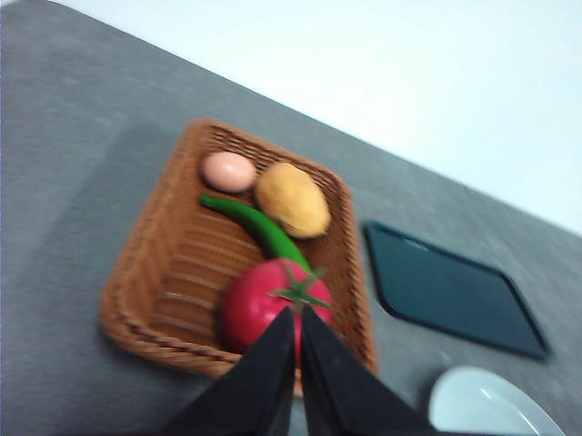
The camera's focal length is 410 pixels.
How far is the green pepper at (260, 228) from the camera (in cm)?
41.0
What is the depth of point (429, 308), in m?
0.495
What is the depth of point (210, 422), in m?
0.069
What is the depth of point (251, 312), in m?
0.278
